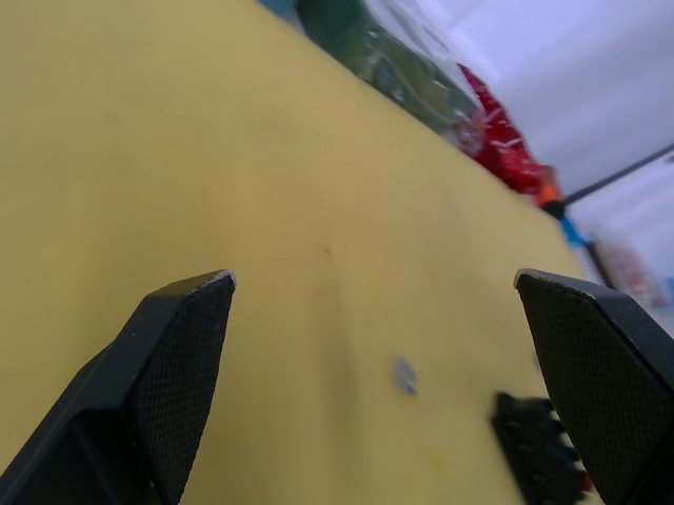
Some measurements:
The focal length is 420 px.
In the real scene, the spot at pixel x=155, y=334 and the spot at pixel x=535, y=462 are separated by 26cm, point to point.
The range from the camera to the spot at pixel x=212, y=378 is 9cm.
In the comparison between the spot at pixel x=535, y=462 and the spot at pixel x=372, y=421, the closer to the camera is the spot at pixel x=372, y=421.
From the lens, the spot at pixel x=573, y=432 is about 8cm away.
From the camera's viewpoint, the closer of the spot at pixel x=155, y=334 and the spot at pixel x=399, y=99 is the spot at pixel x=155, y=334.
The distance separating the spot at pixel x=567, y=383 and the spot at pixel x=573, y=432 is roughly 1cm.
